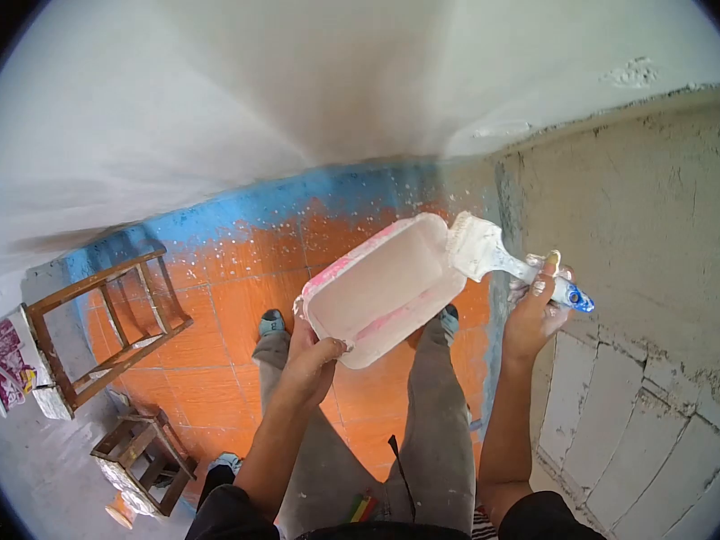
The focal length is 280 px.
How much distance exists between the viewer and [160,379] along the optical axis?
1031 millimetres

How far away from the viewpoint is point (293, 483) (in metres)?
0.41

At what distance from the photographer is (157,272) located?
94.8 cm

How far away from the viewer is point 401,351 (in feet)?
3.49

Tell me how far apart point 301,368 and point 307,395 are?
4.4cm

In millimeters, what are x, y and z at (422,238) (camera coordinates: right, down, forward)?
(83, -43, 362)

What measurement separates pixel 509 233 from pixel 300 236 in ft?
2.56

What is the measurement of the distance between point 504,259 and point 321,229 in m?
0.76

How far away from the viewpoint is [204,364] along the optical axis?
102.7 cm

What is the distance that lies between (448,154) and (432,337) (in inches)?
25.11

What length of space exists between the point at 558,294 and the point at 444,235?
14.8cm

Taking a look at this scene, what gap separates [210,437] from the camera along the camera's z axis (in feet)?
3.63

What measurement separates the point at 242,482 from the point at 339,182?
2.932 feet

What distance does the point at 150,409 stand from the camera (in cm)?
106.1

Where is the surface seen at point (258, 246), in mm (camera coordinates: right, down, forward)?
(-367, -87, 952)

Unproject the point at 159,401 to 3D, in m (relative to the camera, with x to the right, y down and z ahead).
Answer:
(-1.061, 0.668, 1.043)

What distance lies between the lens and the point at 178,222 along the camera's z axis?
90.8cm

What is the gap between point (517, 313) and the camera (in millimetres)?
243
